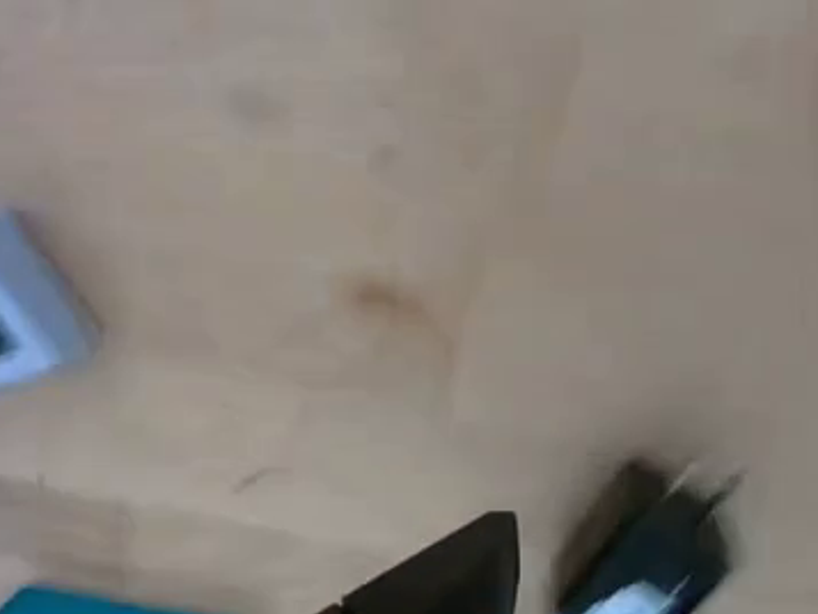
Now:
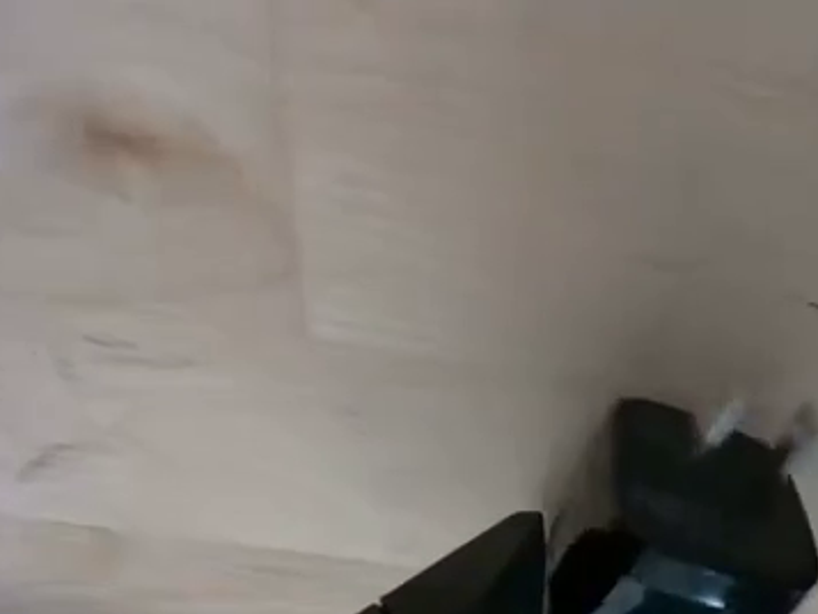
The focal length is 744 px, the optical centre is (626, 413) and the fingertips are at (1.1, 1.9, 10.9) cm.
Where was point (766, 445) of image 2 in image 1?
[705, 496]
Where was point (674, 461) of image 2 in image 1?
[652, 503]
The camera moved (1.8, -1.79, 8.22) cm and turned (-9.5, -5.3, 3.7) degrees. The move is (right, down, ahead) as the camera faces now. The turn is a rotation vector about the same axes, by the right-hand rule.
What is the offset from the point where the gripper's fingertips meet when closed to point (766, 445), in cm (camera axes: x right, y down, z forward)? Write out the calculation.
Same point in image 1: (705, 496)
Lens distortion: small
With the camera's turn undone = (705, 496) rotated by (9.5, 5.3, -3.7) degrees = (776, 365)
Disparity in y = 365 - 445 = -80 px
Pixels from centre = 365 - 413 = -48 px
Depth = (focal length * move down - pixels from centre * move ahead) / disparity = (744 * (-1.79) - (-48) * 8.22) / (-80) = (-1331.76 - (-394.56)) / (-80) = -937.2 / (-80) = 11.7 cm
Right of the camera = (x - centre x) * depth / focal length = (766 - 626) * 11.7 / 744 = 2.2 cm
Down from the camera = (y - centre y) * depth / focal length = (445 - 413) * 11.7 / 744 = 0.5 cm
Offset = (right, down, depth) - fingertips = (2.2, 0.5, 11.7) - (1.1, 1.9, 10.9) = (1.1, -1.4, 0.8) cm
Between the fingers? maybe
